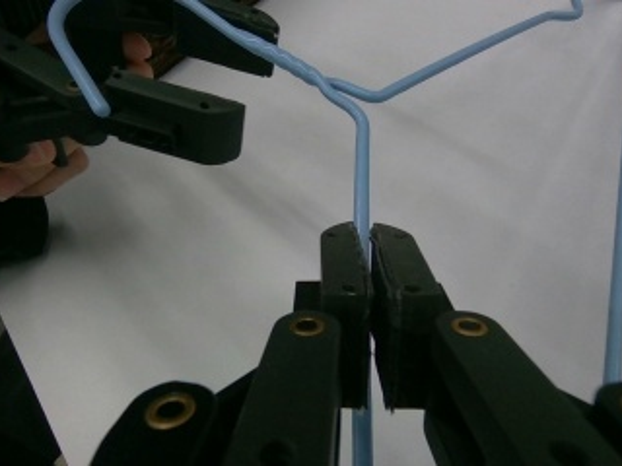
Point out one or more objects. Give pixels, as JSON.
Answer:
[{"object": "hanger", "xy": [362, 175]}]

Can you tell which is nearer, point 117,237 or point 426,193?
point 426,193

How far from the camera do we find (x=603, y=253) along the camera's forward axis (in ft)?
0.571

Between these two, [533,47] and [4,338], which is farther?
[4,338]

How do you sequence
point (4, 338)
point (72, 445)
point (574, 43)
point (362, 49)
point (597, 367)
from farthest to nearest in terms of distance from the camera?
1. point (4, 338)
2. point (362, 49)
3. point (574, 43)
4. point (72, 445)
5. point (597, 367)

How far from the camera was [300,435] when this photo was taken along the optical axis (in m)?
0.046

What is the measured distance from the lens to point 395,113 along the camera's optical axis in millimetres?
244

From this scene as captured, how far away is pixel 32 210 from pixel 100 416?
0.421 feet

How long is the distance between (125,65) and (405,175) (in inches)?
5.65

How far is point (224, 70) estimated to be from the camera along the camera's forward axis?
0.306 meters

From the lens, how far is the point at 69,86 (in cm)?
14.0

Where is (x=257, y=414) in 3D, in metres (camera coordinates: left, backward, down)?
(0.006, -0.050, 0.021)

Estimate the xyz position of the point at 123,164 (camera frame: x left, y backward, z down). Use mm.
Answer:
(125, -286, -46)

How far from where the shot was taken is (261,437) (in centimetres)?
4.6

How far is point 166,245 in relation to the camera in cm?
24.2

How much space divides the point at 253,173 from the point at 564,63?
0.611ft

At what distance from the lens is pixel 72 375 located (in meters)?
0.217

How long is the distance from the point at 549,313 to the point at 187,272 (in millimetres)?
174
